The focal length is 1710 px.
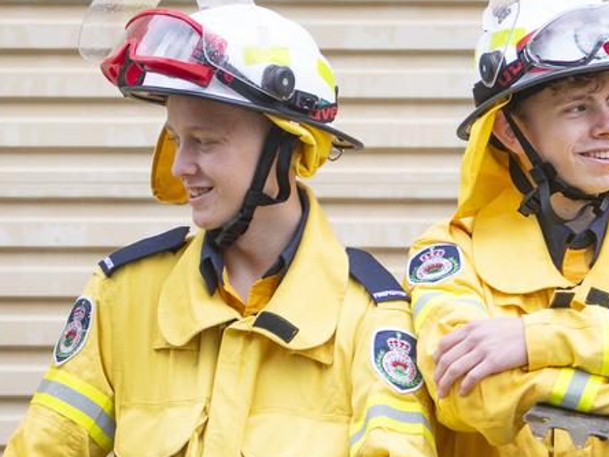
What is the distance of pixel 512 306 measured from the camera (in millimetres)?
3803

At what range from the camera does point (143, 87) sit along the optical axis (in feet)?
12.7

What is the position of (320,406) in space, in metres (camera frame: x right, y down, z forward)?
(0.04, 0.40, 3.79)

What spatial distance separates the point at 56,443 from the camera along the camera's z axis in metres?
3.91

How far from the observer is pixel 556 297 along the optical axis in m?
3.79

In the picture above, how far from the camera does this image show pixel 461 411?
3546mm

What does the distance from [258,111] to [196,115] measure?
14cm

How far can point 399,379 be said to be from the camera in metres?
3.71

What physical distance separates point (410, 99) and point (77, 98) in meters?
1.14

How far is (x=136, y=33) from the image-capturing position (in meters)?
3.95

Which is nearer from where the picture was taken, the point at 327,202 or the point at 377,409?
the point at 377,409

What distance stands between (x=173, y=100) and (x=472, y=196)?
2.37ft

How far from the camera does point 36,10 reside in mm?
5936

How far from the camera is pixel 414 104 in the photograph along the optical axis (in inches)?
232

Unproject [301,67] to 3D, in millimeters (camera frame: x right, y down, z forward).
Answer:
(-7, -361, 3896)

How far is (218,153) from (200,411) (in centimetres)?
58

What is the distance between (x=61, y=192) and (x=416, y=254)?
2.23 meters

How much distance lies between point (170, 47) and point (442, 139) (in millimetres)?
2161

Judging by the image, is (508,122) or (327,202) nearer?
(508,122)

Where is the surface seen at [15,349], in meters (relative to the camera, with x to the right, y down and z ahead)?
(-0.99, 0.41, 5.88)

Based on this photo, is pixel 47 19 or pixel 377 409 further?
pixel 47 19
